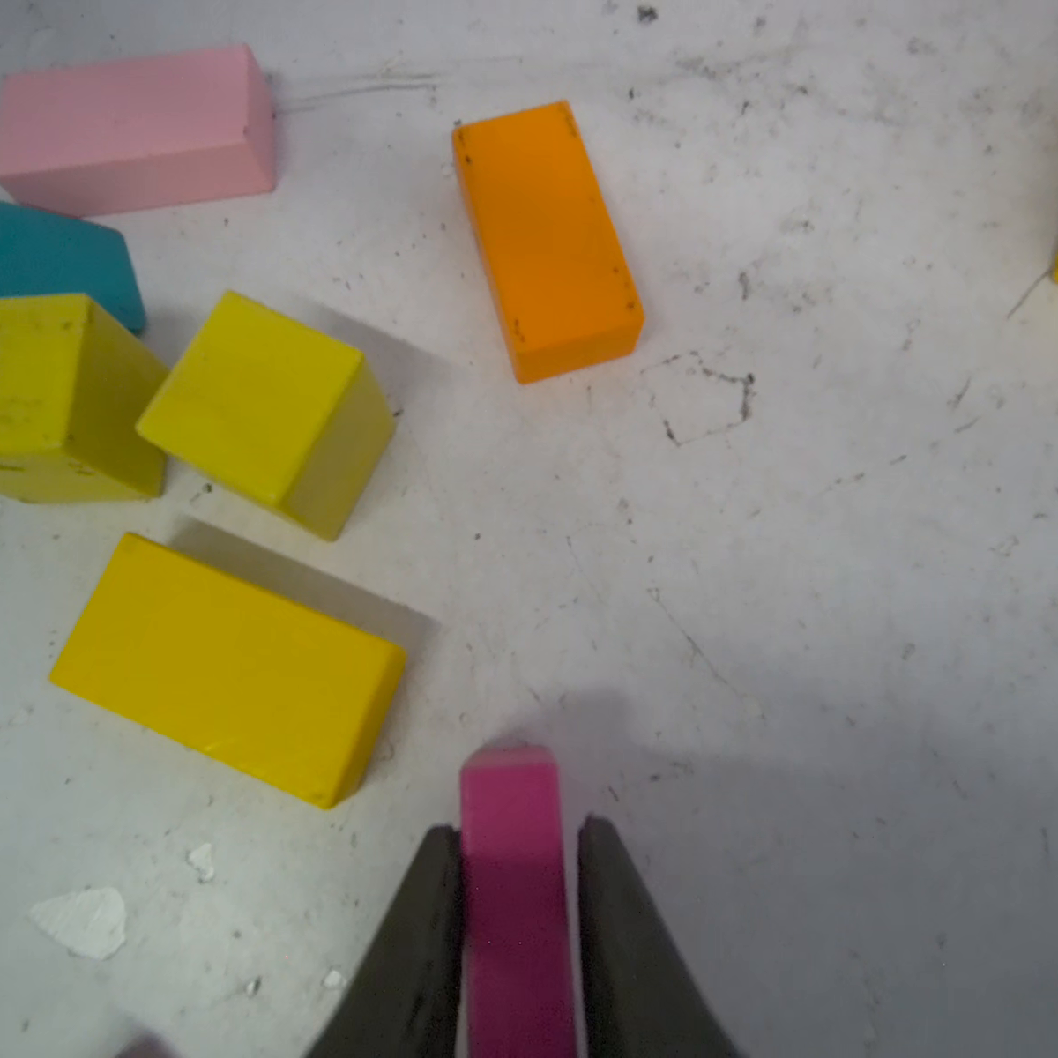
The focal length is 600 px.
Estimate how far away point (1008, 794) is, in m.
0.11
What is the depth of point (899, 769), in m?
0.11
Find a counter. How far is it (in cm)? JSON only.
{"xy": [870, 597], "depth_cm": 12.3}
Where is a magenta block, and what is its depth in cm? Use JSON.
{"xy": [513, 786], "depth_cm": 8.7}
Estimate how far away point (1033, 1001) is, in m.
0.10
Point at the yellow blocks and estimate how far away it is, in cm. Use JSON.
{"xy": [227, 667], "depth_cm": 10.7}
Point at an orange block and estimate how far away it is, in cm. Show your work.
Pixel: (548, 240)
Edge pixels: (512, 113), (586, 366)
Apparent size = √((586 − 512)² + (366 − 113)²) = 264 px
True size ≈ 5.9 cm
Depth = focal length × true size / apparent size = 600 × 5.9 / 264 = 13.4 cm
